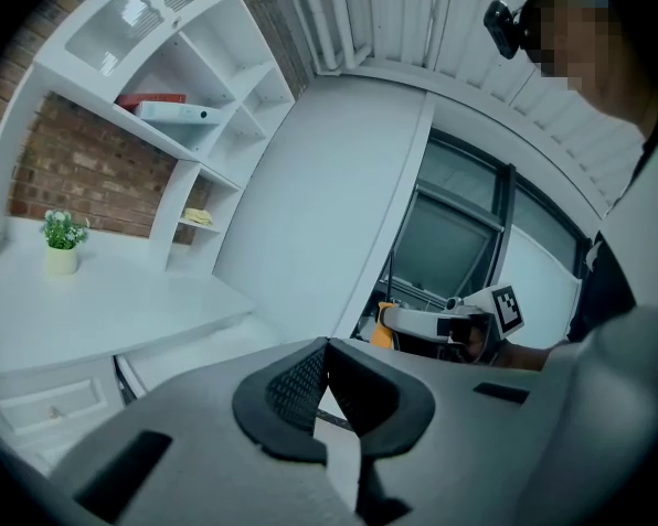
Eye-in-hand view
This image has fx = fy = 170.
Of the point at [189, 294] and the point at [400, 178], the more distant from the viewpoint is the point at [400, 178].
From the viewpoint of this photo, the point at [265, 279] is 107.1 centimeters away.
Comparing the point at [265, 259] and the point at [442, 161], the more distant object is the point at [442, 161].
